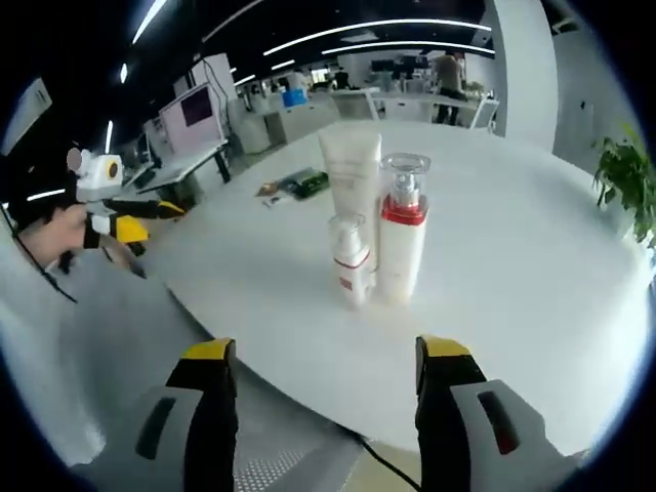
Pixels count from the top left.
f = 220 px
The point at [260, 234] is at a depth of 41 cm.
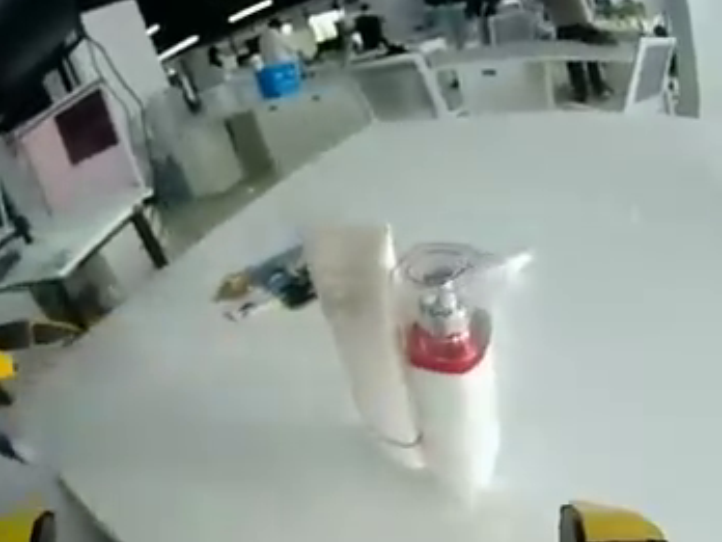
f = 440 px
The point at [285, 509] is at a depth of 28 cm.
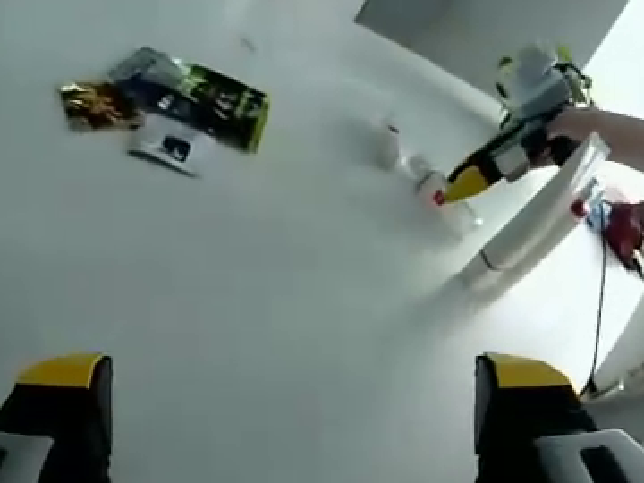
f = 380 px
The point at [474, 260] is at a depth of 35 cm.
